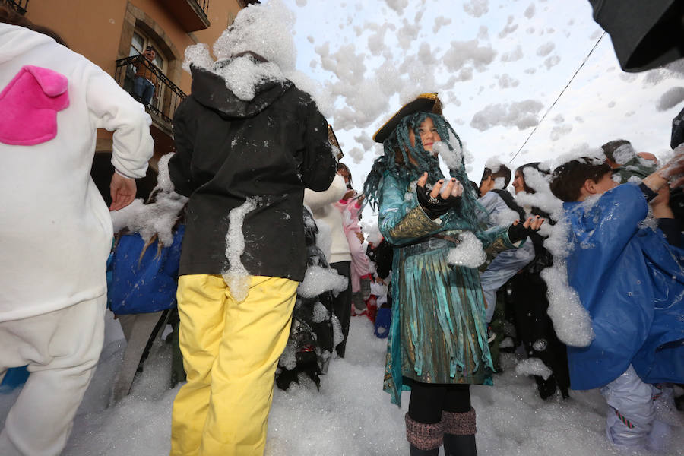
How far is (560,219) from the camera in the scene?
215 cm

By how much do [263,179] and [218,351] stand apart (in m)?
0.74

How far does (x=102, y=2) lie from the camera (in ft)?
20.8

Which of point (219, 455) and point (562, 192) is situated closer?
point (219, 455)

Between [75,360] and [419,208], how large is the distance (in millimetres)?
1357

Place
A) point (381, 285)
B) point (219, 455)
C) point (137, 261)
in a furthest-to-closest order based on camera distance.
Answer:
point (381, 285), point (137, 261), point (219, 455)

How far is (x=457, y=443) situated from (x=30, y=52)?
2.25 m

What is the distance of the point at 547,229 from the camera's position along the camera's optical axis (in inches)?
87.9

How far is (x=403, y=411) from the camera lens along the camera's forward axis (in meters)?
2.18

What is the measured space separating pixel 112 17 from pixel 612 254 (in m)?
9.21

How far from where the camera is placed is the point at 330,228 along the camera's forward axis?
104 inches

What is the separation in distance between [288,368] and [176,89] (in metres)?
9.00

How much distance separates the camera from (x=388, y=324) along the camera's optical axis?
383cm

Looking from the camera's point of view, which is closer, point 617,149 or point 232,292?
point 232,292

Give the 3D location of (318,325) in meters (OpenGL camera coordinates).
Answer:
(-0.16, -0.65, -2.11)

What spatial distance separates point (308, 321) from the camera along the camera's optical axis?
203 centimetres

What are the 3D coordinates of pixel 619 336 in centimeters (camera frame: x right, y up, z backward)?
(145, -57, -165)

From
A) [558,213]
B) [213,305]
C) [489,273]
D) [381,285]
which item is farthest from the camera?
[381,285]

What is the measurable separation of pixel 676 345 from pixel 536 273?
955 mm

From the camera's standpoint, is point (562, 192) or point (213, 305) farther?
point (562, 192)

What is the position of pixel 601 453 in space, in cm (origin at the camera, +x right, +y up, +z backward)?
(147, -127, -178)

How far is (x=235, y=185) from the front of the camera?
1278 millimetres

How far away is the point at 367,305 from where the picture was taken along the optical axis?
491cm
